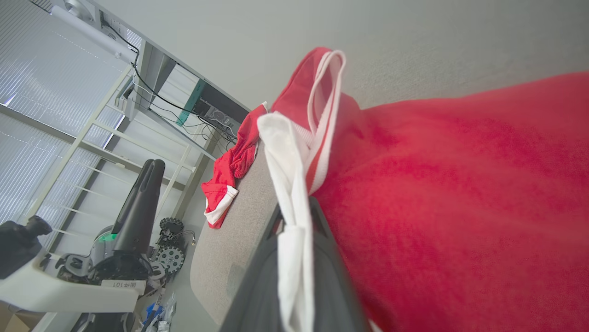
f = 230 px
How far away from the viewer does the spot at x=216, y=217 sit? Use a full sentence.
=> Seen from the camera, the spot at x=216, y=217 lies at a depth of 0.428 metres.
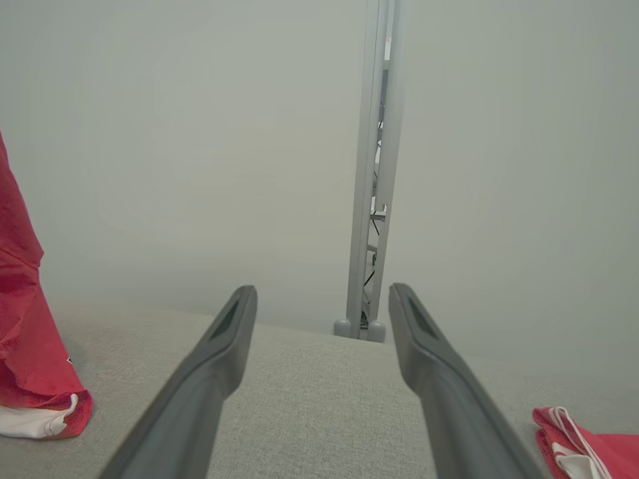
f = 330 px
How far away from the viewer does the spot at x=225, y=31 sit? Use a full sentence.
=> Seen from the camera, the spot at x=225, y=31 lies at a depth of 0.624 metres.
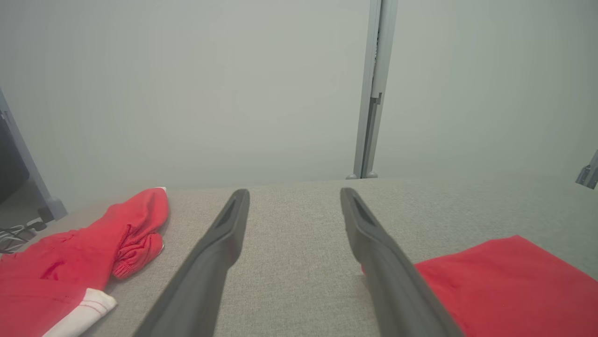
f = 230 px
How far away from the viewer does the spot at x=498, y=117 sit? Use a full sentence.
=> Seen from the camera, the spot at x=498, y=117 lies at a depth of 0.750 metres.
